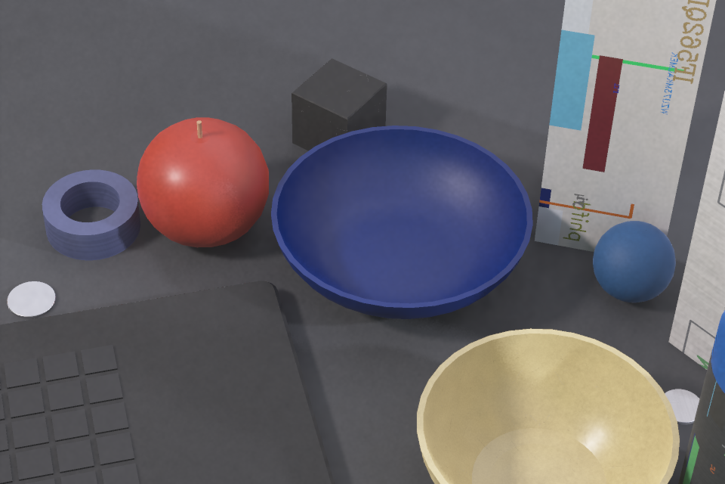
[request] Give me the depth of pixel column 664, row 155. Tell me briefly.
[reply] Maybe 83.5 centimeters.
[request] How far does the coin @ column 683, row 405 sit from the cube @ column 336, row 104? Tell me briefly.
[reply] My estimate is 25.6 centimeters.
[request] How much is the distance from pixel column 664, row 155 to pixel column 571, row 101? Tell me briefly.
[reply] My estimate is 5.6 centimeters.
[request] Camera distance of the cube @ column 336, row 104? Tell me briefly.
[reply] It's about 91.8 centimeters away.
[request] please estimate depth for the coin @ column 683, row 405
Tell me briefly.
[reply] About 81.7 centimeters.
[request] How far is pixel column 571, row 101 from where the picture was taken? Tell me briefly.
[reply] Depth: 82.5 centimeters.
[request] what is distance of pixel column 146, row 291 to the camera
Tell me briefly.
[reply] I'd say 86.8 centimeters.
[request] From the camera's point of view, is pixel column 675, row 256 more than 40 centimeters away? (yes/no)
[reply] Yes
